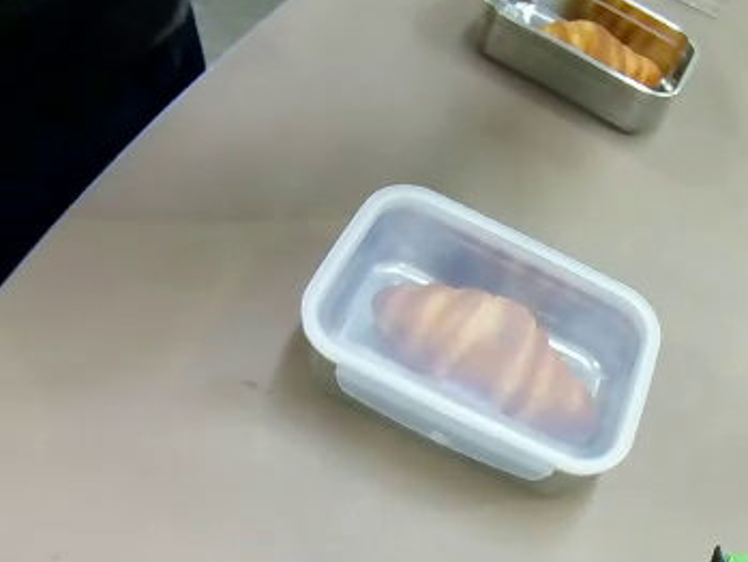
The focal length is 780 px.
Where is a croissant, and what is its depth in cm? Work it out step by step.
Pixel: (472, 339)
Edges: (378, 294), (590, 397)
Size in the image = sqrt((590 - 378)^2 + (397 - 294)^2) = 236 px
Real size: about 14.3 cm
Depth = focal length * real size / size in the image = 780 * 14.3 / 236 = 47.3 cm
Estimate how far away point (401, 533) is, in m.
0.413
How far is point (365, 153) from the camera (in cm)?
55.1
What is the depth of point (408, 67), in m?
0.616
